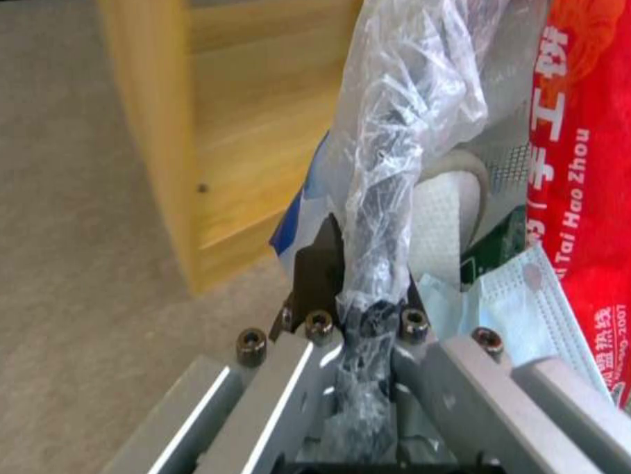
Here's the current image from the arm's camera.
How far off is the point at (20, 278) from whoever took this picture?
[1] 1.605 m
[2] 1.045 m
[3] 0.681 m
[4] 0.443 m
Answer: 4
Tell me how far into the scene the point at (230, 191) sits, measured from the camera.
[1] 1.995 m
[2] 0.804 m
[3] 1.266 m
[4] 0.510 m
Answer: 4
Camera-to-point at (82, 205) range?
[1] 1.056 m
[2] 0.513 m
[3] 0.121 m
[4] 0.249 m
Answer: 2
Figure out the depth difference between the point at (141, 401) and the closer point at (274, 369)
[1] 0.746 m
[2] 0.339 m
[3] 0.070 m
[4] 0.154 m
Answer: 2
